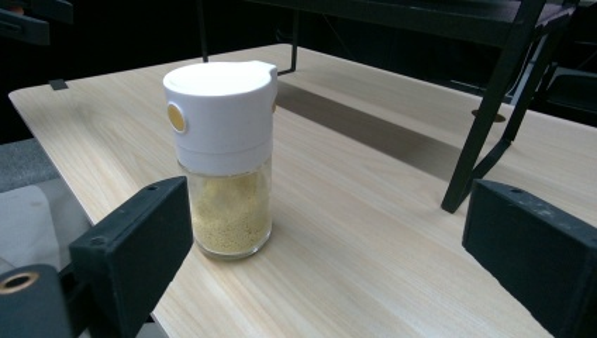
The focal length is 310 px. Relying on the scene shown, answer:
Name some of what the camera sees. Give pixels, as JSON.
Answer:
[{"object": "jar", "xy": [224, 157]}]

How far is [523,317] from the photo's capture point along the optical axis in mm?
230
